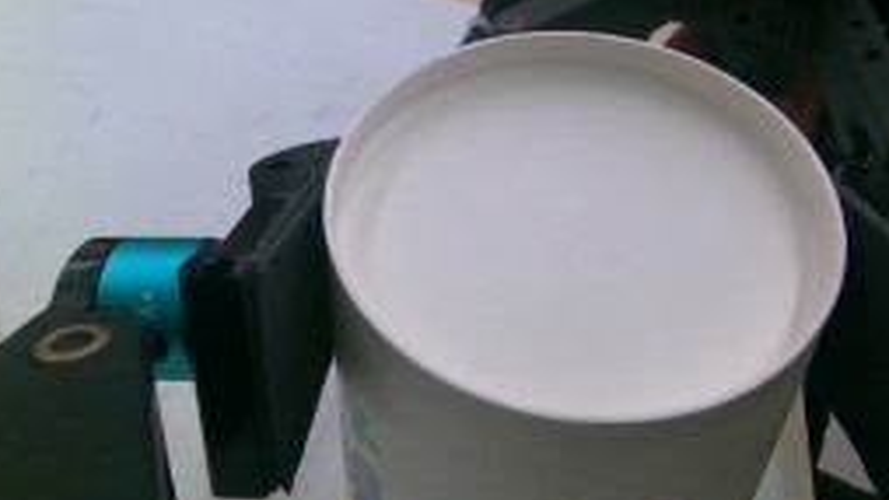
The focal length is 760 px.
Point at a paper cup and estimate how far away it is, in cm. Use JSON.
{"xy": [586, 232], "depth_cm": 8.4}
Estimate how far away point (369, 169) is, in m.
0.089
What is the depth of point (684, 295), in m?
0.079
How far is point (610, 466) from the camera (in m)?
0.072
